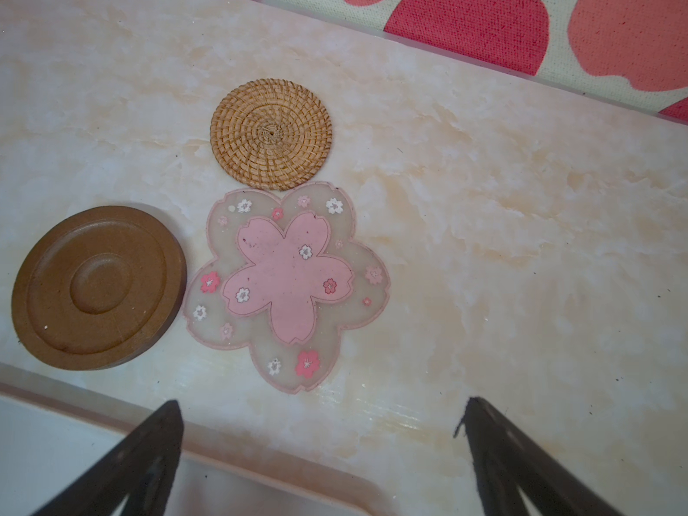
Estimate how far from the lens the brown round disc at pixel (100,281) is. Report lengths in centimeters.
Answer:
Depth: 21.0 centimeters.
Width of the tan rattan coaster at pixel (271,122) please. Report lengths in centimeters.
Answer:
Approximately 10.8 centimeters.
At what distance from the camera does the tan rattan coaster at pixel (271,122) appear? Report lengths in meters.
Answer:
About 0.266 meters.
